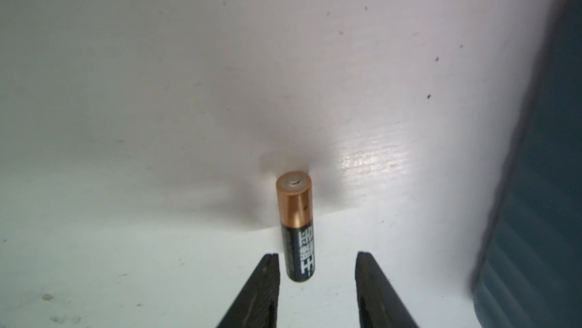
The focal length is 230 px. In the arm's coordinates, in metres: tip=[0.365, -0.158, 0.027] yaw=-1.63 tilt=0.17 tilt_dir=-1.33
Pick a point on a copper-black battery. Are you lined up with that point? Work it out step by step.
Copper-black battery: pixel (296, 215)
Spot straight below the gripper: (318, 249)
Gap right in the picture ≈ -0.008 m
Gap up in the picture ≈ 0.023 m
Picture right, in the arm's axes = (cos(yaw), sin(yaw)) = (cos(-1.63), sin(-1.63)) = (-0.059, -0.998)
Picture up, in the arm's axes = (-sin(yaw), cos(yaw)) = (0.998, -0.059)
Move = gap right · picture right + gap up · picture up = -0.008 · (-0.059, -0.998) + 0.023 · (0.998, -0.059) = (0.023, 0.007) m
Goal = tip + move = (0.365, -0.158) + (0.023, 0.007) = (0.388, -0.151) m
Distance to move = √(0.023² + 0.007²) = 0.024 m
Lined up (within 0.02 m)? 0.024 ≥ 0.02, so no
